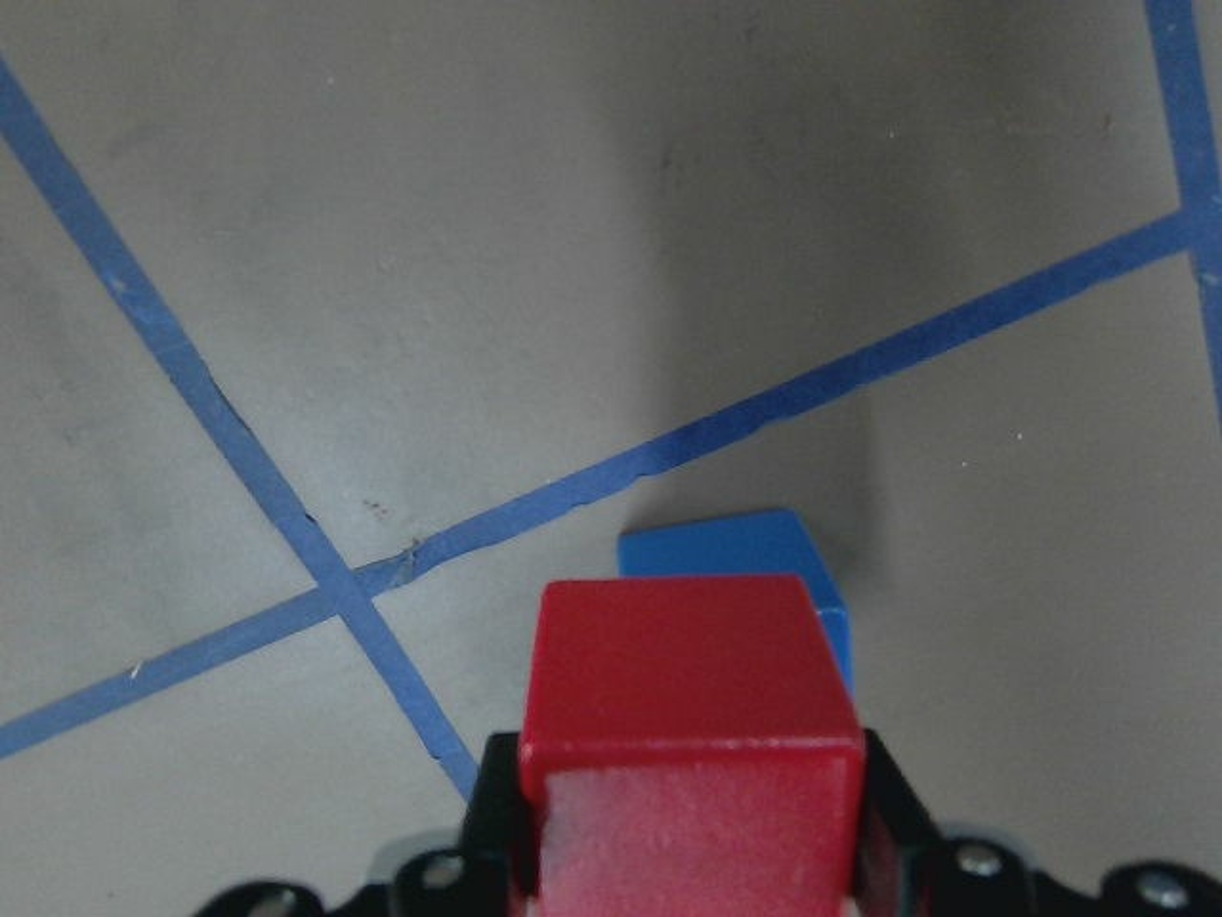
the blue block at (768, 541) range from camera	0.225 m.
